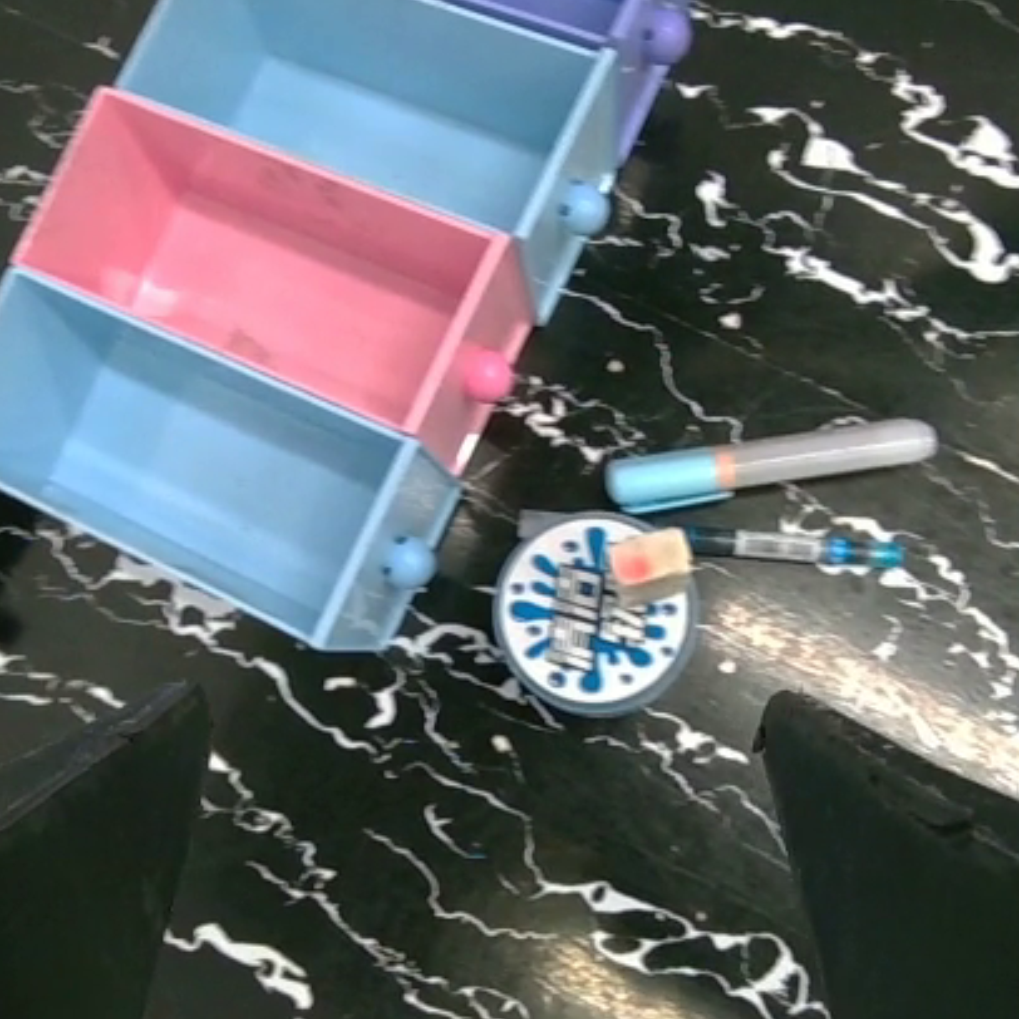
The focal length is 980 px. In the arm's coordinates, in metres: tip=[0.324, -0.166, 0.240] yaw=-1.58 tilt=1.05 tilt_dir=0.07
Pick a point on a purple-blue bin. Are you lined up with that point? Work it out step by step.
Purple-blue bin: at (636, 13)
Spot straight below the gripper: (569, 747)
Error right in the image: about 0.028 m
Error up in the image: about 0.245 m
Image right, in the arm's axes = (cos(yaw), sin(yaw)) = (cos(-1.58), sin(-1.58)) = (-0.009, -1.000)
Image up, in the arm's axes = (-sin(yaw), cos(yaw)) = (1.000, -0.009)
Move = error right * image right + error up * image up = 0.028 * (-0.009, -1.000) + 0.245 * (1.000, -0.009) = (0.245, -0.030) m
Target = tip + move = (0.324, -0.166) + (0.245, -0.030) = (0.569, -0.196) m
Length of the move = sqrt(0.245^2 + (-0.030)^2) = 0.247 m
Lined up (within 0.02 m)? 0.247 >= 0.02, so no
